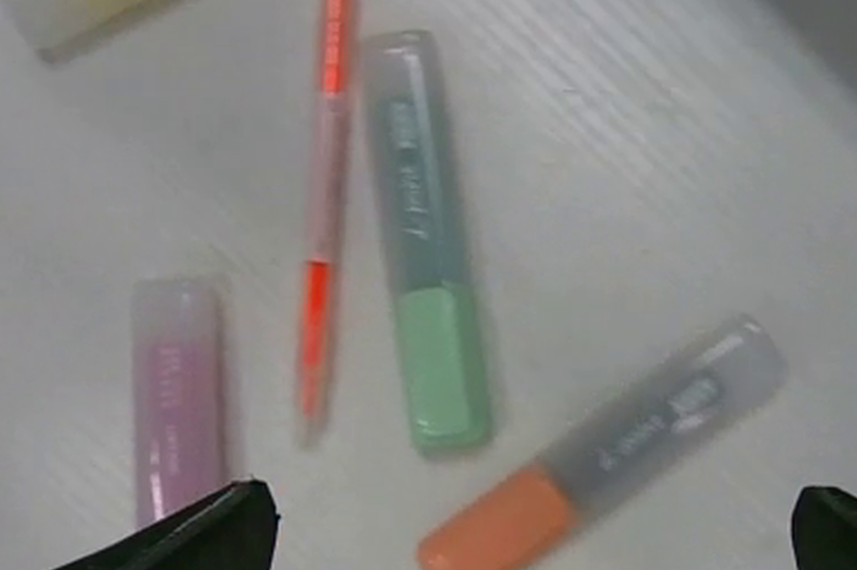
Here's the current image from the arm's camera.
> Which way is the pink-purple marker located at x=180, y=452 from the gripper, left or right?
Left.
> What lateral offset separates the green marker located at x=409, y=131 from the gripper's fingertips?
Probably 3.4 centimetres left.
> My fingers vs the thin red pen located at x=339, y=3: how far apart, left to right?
Should be 5.5 centimetres left.
